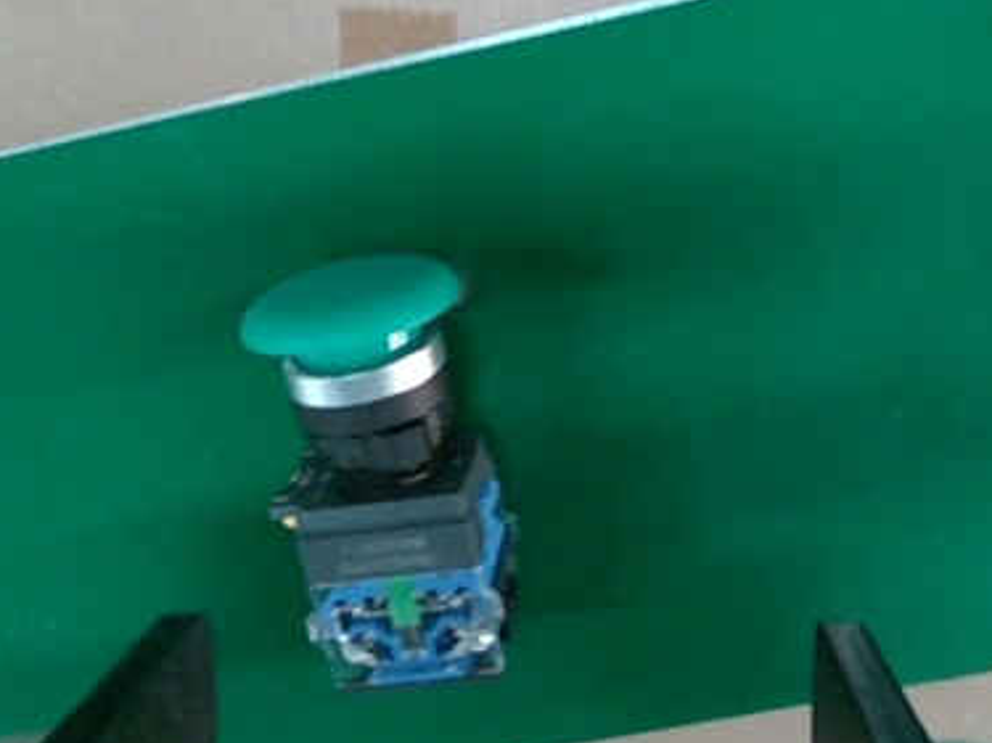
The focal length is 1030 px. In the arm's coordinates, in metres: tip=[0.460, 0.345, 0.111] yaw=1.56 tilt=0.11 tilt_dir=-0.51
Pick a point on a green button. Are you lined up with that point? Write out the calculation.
Green button: at (382, 482)
Going straight down, the gripper lands at: (547, 522)
Offset right in the image ~ -0.027 m
Offset up in the image ~ 0.020 m
Image right, in the arm's axes = (cos(yaw), sin(yaw)) = (cos(1.56), sin(1.56)) = (0.011, 1.000)
Image up, in the arm's axes = (-sin(yaw), cos(yaw)) = (-1.000, 0.011)
Move = offset right * image right + offset up * image up = -0.027 * (0.011, 1.000) + 0.020 * (-1.000, 0.011) = (-0.020, -0.027) m
New position = tip + move = (0.460, 0.345) + (-0.020, -0.027) = (0.440, 0.318) m
Length of the move = sqrt((-0.020)**2 + (-0.027)**2) = 0.034 m
Lined up (within 0.02 m)? 0.034 >= 0.02, so no
